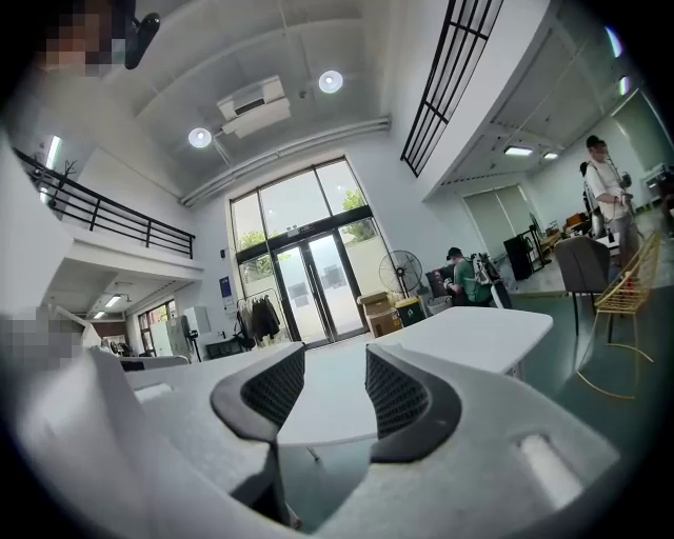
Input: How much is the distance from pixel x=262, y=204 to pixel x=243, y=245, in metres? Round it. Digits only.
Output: 1.21
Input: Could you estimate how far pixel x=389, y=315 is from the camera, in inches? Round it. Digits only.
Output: 94
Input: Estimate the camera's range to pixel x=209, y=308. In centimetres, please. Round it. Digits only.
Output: 327
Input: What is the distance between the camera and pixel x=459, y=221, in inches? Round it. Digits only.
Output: 120
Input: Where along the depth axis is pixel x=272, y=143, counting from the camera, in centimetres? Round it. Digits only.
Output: 359
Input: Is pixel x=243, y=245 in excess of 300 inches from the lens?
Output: no
